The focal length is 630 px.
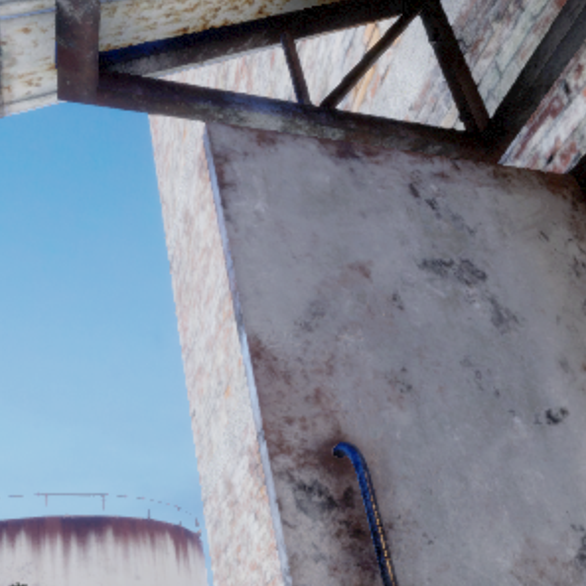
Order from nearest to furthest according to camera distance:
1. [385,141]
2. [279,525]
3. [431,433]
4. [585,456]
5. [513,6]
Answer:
1. [279,525]
2. [431,433]
3. [585,456]
4. [385,141]
5. [513,6]

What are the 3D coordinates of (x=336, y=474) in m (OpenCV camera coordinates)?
(0.09, 0.36, 1.18)

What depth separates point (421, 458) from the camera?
1.26m

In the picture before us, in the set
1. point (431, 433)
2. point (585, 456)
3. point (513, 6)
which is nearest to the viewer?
point (431, 433)

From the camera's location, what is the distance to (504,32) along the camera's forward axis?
8.18 feet

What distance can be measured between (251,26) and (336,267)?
1.20 metres

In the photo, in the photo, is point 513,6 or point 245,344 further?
point 513,6

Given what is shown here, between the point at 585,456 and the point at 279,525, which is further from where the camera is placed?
the point at 585,456

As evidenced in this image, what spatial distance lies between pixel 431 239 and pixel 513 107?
86 centimetres

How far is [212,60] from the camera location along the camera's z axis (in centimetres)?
240

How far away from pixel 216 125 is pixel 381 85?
192 centimetres

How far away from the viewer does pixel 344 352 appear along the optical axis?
1.37m

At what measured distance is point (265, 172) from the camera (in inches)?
64.3

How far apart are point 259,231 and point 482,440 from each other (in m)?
0.69

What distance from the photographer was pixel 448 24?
2834 millimetres

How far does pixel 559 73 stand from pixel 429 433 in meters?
1.44

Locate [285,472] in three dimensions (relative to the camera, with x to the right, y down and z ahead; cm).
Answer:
(-1, 34, 115)

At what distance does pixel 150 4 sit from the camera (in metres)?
2.06

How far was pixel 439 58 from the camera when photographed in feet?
9.04

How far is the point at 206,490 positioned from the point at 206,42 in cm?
579

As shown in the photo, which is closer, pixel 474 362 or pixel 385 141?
pixel 474 362

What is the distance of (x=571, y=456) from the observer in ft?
4.52

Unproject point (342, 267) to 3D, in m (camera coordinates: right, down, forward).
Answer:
(0.12, -0.05, 1.52)
